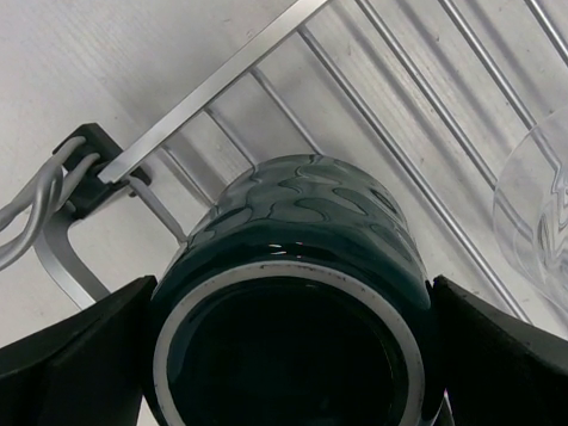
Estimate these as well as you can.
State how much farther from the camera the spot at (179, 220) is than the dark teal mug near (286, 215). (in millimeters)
141
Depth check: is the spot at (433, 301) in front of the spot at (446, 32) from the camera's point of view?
Yes
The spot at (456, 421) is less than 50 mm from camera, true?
No
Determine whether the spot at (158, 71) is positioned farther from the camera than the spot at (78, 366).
Yes
